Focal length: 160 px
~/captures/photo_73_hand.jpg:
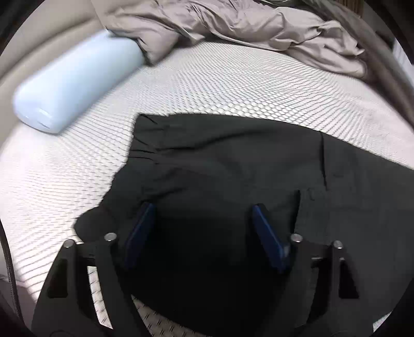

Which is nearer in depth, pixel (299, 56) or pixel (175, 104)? Going with pixel (175, 104).
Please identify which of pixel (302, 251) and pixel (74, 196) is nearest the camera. That would be pixel (302, 251).
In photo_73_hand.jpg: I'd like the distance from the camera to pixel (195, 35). 15.3 inches, roughly.
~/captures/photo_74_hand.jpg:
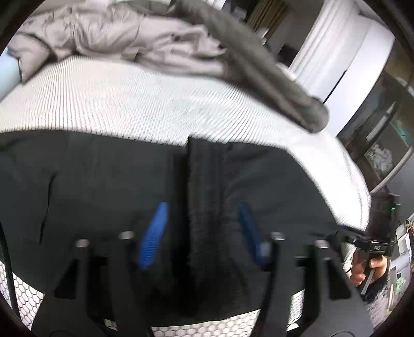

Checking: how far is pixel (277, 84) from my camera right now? Looks like 22.6 inches.
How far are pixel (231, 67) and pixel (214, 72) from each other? 3.7 inches or so.
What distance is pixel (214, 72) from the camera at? I'd estimate 22.9 inches.
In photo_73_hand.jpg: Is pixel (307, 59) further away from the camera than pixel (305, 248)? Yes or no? yes
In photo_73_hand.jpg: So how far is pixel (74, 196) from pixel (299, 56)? Straight line: 27.4 inches.
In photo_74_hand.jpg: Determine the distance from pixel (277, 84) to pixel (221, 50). That's roughly 11.0 inches.
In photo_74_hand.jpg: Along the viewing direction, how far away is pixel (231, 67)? Maybe 23.7 inches.
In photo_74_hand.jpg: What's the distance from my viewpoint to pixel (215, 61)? Around 22.1 inches.
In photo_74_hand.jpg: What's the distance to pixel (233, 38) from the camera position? Estimated at 20.7 inches.
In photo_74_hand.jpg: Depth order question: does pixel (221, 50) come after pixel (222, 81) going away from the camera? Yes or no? no
